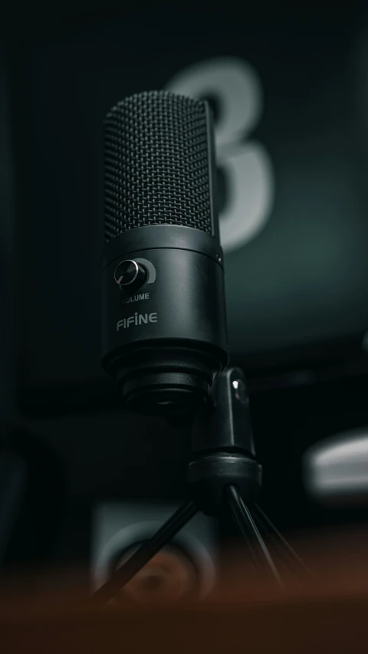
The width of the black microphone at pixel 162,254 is 2 inches.
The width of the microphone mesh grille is 2 inches.
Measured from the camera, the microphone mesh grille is 19 inches away.
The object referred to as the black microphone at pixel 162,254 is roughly 6 inches long.
